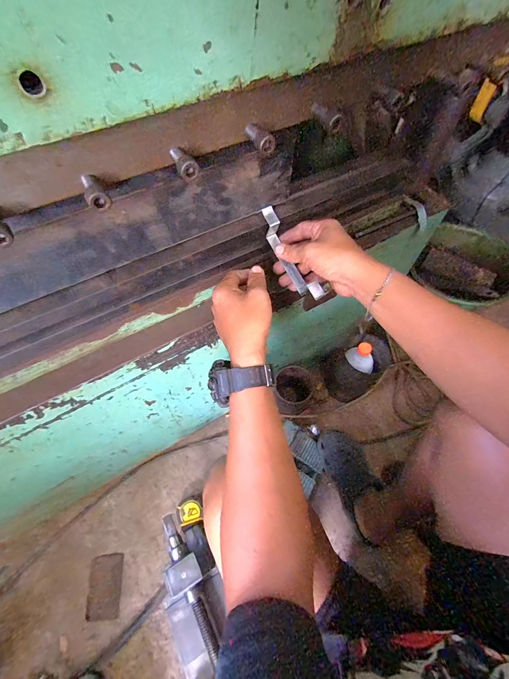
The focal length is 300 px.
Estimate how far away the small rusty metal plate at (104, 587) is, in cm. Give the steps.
Edges: (108, 554), (101, 621)
Actual span ~ 15.5 cm
Span in the image = sqrt((108 - 101)**2 + (621 - 554)**2) = 67 px
Distance = focal length * actual span / span in the image = 300 * 15.5 / 67 = 69.4 cm
